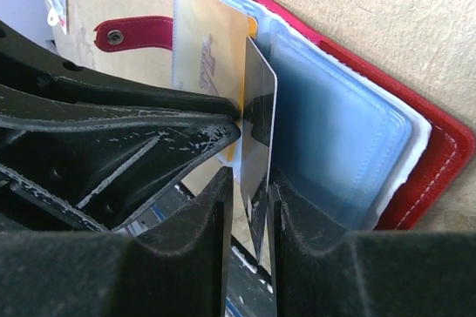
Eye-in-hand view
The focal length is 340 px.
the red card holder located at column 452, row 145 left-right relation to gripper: Right
